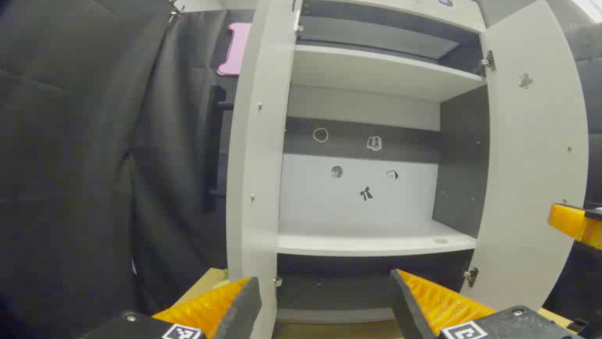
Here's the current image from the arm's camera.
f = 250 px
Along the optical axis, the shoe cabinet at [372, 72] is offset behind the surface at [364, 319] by 96 millimetres.
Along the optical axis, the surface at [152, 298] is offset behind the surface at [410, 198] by 133 millimetres.
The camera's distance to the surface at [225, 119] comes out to 839 millimetres.
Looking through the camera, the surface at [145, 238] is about 835 millimetres away.
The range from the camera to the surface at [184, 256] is 841 millimetres.
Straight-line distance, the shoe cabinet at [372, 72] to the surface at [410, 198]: 431 millimetres.
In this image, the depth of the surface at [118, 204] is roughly 745 millimetres.
